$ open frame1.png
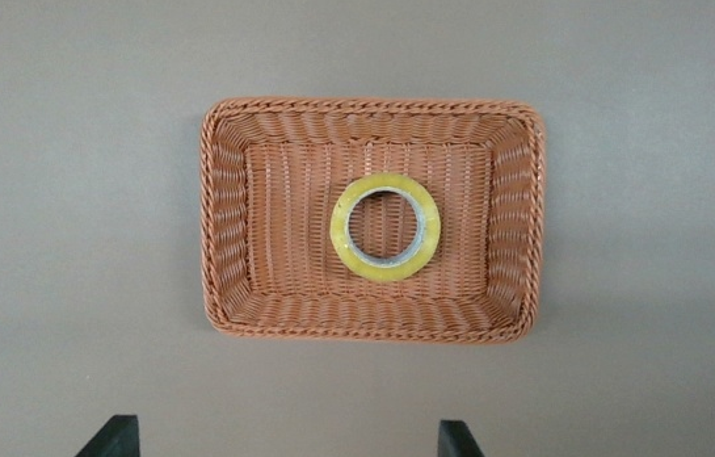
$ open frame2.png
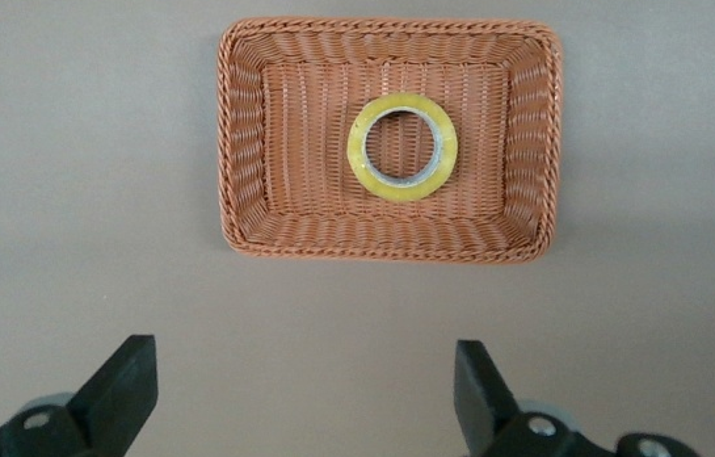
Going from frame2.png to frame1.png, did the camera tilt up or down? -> up
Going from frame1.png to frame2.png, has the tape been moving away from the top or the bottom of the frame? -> the bottom
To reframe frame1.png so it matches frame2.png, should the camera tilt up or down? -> down
